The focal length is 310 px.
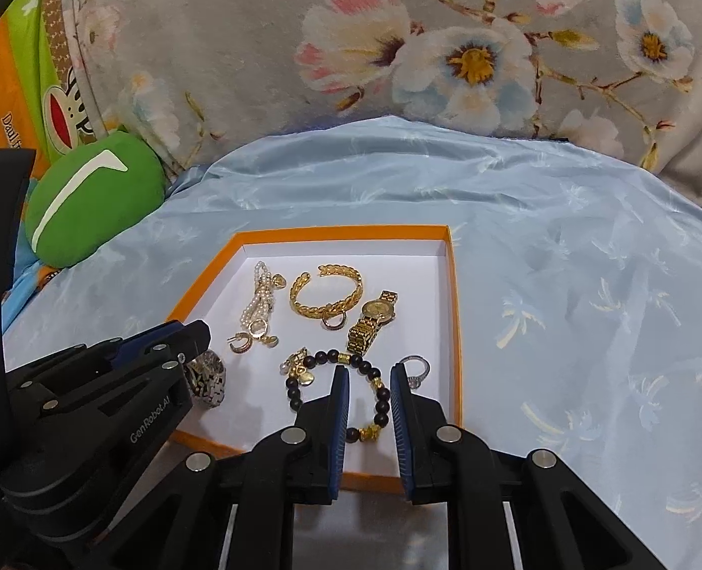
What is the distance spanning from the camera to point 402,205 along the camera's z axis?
0.357 m

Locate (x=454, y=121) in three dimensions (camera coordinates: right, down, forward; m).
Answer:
(0.156, -0.257, 0.417)

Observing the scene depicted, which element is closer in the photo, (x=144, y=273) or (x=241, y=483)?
(x=241, y=483)

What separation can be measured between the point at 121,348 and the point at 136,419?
0.081 metres

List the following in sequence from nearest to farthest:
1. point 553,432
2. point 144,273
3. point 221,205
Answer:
point 553,432, point 144,273, point 221,205

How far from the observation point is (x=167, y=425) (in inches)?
3.15

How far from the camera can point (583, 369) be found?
0.501 ft

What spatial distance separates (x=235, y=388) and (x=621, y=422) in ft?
0.821

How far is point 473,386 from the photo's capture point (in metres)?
0.168

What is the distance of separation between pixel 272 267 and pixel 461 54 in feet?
1.249

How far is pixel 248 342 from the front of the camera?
0.219 meters

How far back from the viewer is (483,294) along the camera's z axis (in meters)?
0.227

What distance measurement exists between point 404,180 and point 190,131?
0.443 meters

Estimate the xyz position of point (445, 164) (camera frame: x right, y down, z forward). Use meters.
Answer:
(0.117, -0.152, 0.358)

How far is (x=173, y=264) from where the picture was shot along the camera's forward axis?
13.47 inches

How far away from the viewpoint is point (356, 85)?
409 mm

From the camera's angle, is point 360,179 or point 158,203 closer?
point 360,179

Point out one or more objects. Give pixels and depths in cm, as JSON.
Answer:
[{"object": "blue sheet", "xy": [594, 288], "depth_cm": 19.8}]
